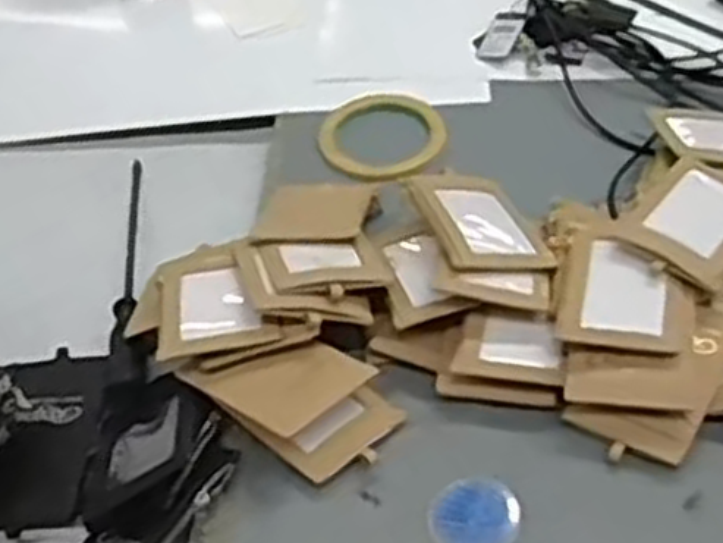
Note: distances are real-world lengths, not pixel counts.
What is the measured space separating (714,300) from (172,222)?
0.408 metres

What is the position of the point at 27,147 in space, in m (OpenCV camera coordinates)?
(-0.278, -0.101, 0.929)

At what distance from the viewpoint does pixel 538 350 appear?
63.0 cm

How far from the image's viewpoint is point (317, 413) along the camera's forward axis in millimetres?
624

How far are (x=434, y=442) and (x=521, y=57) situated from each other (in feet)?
1.297

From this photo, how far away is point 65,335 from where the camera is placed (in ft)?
2.431

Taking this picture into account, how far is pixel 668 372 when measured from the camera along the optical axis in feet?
1.972

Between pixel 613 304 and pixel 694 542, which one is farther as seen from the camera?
pixel 613 304

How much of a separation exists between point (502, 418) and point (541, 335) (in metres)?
0.056

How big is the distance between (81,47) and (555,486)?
0.644 meters

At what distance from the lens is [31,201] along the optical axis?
34.45 inches

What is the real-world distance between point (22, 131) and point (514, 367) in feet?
1.719

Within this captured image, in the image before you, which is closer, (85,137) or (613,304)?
(613,304)

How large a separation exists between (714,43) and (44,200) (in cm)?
55.7

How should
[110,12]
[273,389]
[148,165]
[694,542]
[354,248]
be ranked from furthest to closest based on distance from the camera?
[110,12]
[148,165]
[354,248]
[273,389]
[694,542]

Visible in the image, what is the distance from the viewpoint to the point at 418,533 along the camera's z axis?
581mm

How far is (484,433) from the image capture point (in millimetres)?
619

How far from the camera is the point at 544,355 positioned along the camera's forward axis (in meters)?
0.627

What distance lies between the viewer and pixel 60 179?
88.8 centimetres

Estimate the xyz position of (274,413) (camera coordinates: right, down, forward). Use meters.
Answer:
(-0.050, 0.084, 0.620)

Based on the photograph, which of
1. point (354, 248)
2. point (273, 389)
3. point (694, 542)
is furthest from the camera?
point (354, 248)

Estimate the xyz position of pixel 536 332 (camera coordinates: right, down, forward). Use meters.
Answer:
(0.107, 0.037, 0.636)

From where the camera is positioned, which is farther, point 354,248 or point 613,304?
point 354,248
